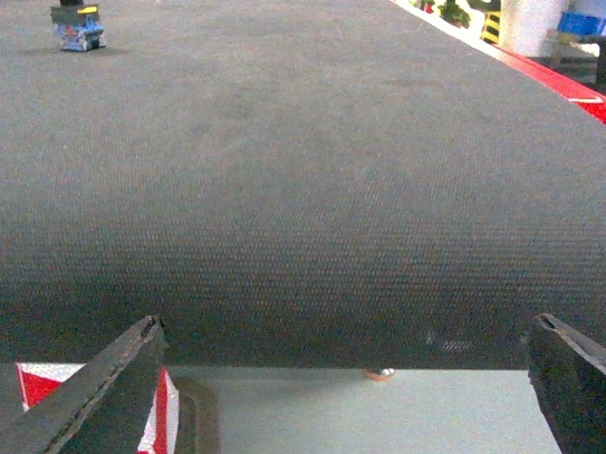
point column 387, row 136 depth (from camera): 26 cm.
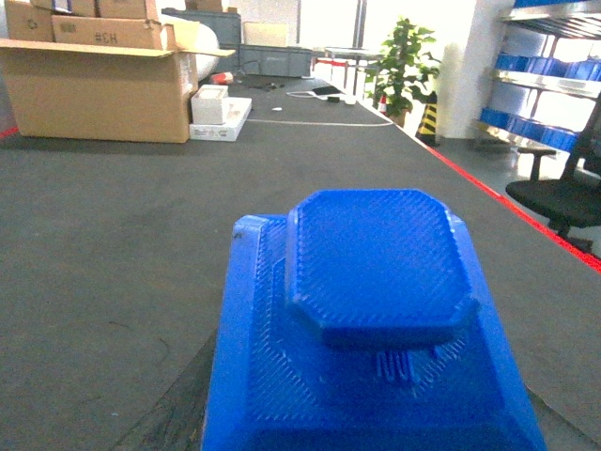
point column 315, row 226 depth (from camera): 7 cm.
